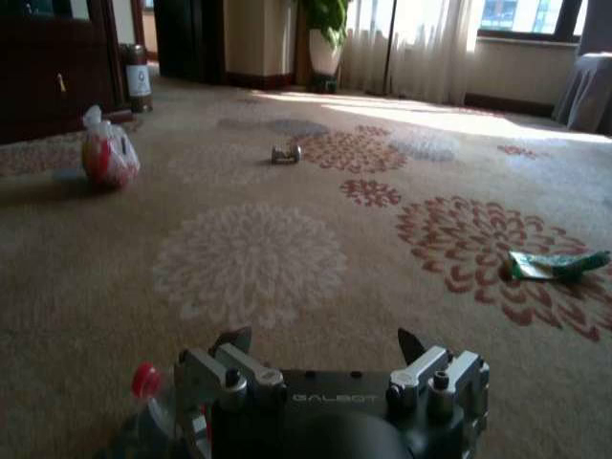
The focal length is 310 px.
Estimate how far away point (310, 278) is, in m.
0.651
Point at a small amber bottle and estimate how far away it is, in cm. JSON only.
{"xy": [285, 154], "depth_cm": 123.4}
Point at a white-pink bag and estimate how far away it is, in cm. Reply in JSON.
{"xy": [107, 154], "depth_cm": 86.2}
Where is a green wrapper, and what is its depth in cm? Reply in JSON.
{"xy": [560, 266], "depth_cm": 71.1}
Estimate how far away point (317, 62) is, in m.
2.819
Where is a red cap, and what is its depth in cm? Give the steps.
Position in the image: (145, 380)
Endpoints: (132, 380), (160, 380)
Apparent span = 160 − 132 = 28 px
Actual span ≈ 3.6 cm
Depth = focal length × actual span ÷ apparent span = 310 × 3.6 ÷ 28 = 39.9 cm
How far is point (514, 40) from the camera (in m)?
2.817
